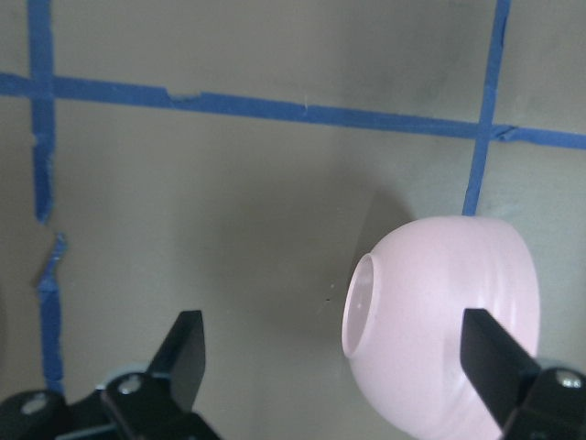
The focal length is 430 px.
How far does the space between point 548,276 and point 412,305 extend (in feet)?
0.570

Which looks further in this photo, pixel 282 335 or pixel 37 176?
pixel 282 335

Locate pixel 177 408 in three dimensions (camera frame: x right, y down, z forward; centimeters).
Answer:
(-2.7, 4.1, 9.2)

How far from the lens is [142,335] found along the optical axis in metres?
0.233

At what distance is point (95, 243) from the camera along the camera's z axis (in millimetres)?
216

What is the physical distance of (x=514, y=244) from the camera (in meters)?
0.212

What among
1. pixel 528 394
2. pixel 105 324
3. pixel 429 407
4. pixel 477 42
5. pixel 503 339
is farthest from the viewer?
pixel 477 42

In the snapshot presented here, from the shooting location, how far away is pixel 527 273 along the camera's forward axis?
0.659 ft

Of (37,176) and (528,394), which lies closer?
(528,394)

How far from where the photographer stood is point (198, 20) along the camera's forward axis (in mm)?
207

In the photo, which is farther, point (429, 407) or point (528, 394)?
point (429, 407)

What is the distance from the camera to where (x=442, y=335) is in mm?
184

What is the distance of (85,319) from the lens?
22.3 centimetres

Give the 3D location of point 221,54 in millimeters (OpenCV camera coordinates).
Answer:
(-39, -81, 213)

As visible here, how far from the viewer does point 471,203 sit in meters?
0.276

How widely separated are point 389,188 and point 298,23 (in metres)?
0.105

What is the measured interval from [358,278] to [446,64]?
0.441 ft

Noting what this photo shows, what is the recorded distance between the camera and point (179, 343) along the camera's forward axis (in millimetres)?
121

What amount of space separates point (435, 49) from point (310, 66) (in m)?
0.076

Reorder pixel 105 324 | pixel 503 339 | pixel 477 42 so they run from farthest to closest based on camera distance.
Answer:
pixel 477 42 > pixel 105 324 > pixel 503 339

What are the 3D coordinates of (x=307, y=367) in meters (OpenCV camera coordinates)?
(0.004, 0.092, 0.266)

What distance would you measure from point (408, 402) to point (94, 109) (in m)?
0.198

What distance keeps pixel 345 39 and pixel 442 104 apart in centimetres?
7.1
